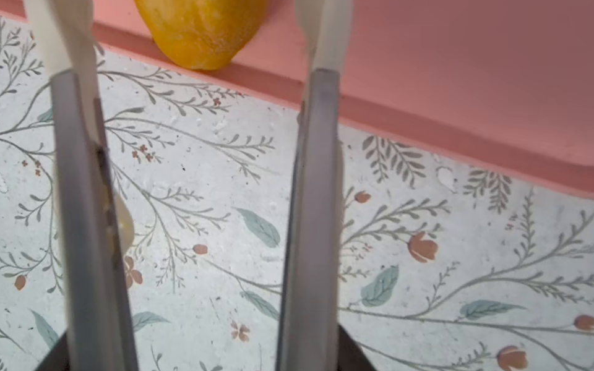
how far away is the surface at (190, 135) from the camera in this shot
0.210 metres

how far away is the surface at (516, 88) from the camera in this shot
0.187 metres

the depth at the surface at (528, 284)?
0.210 metres

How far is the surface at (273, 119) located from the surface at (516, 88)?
0.100 metres

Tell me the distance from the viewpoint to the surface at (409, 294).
0.218 metres

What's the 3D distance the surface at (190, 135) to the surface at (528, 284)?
0.161 metres

